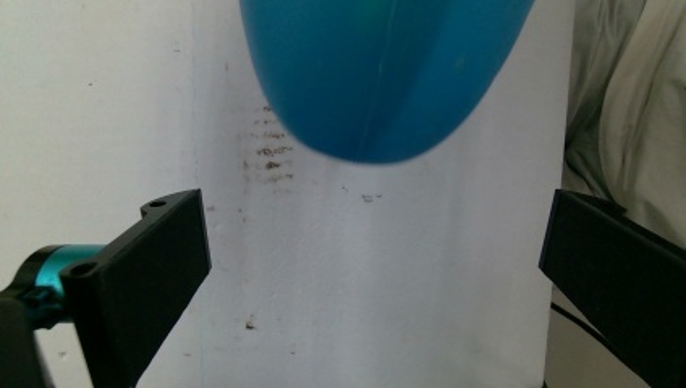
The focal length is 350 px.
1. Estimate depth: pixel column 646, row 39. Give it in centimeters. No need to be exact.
Pixel column 646, row 39 is at a depth of 38 centimeters.
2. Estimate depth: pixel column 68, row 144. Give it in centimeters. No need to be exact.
Pixel column 68, row 144 is at a depth of 27 centimeters.
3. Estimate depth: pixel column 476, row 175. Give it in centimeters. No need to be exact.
Pixel column 476, row 175 is at a depth of 29 centimeters.
